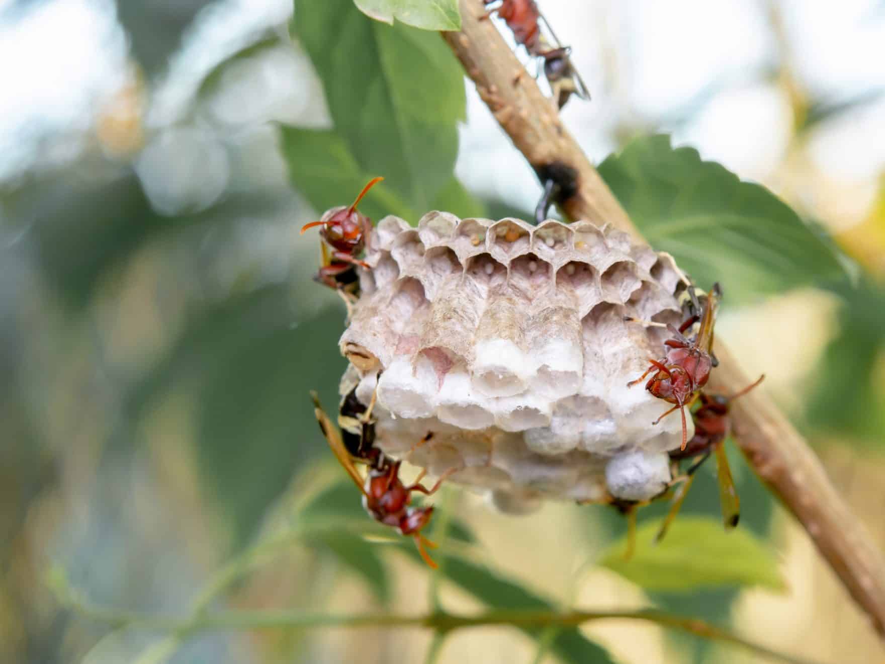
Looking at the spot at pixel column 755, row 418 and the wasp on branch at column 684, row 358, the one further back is the spot at pixel column 755, row 418.
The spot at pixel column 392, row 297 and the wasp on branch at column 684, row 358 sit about 29 mm from each other.
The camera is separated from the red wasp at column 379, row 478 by 128 mm.
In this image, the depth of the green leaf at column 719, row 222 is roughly 131 mm.
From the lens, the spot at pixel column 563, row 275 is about 125 mm away.
